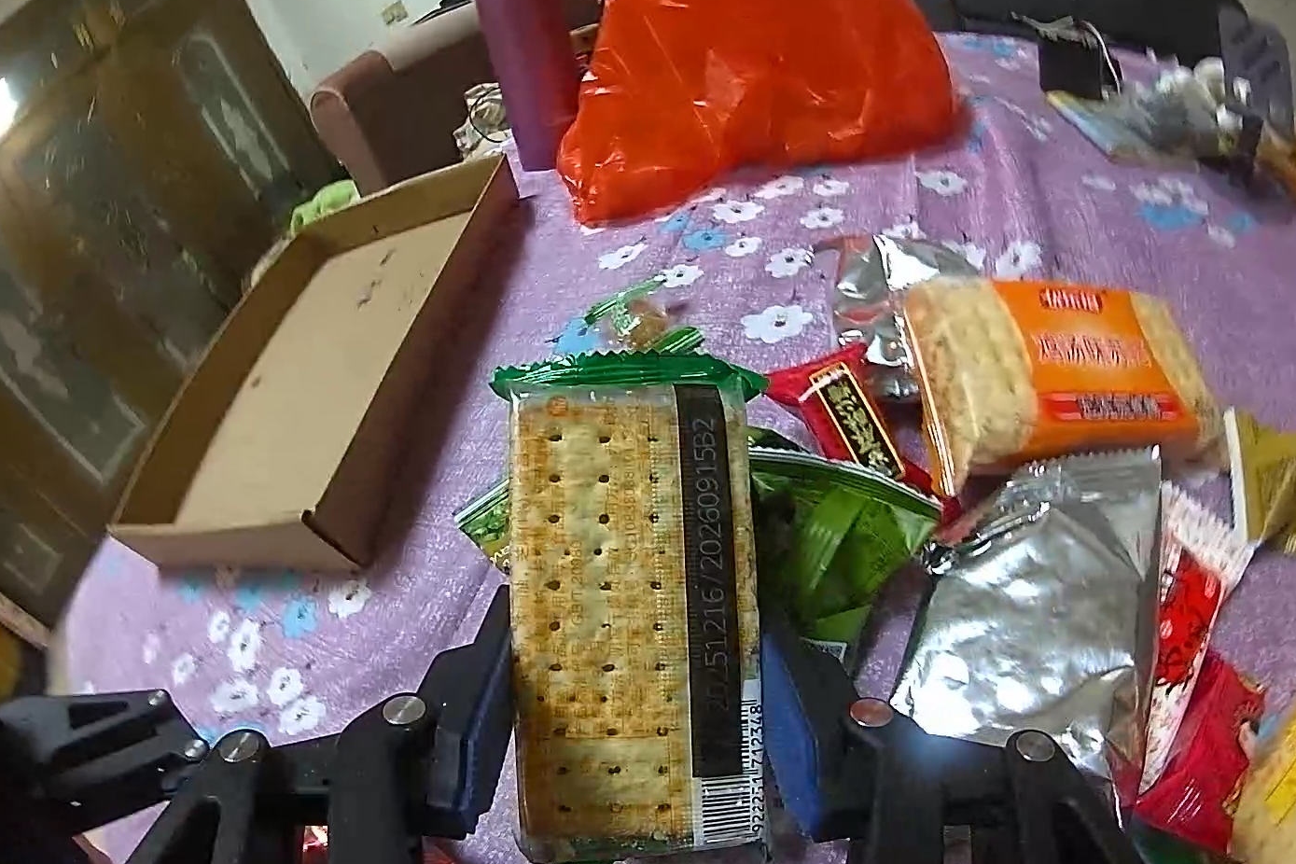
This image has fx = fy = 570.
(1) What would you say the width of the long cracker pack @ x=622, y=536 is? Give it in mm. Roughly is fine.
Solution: 45 mm
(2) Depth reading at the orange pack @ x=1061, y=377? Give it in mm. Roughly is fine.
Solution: 121 mm, roughly.
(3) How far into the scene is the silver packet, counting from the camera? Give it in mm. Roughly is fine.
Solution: That's 97 mm.
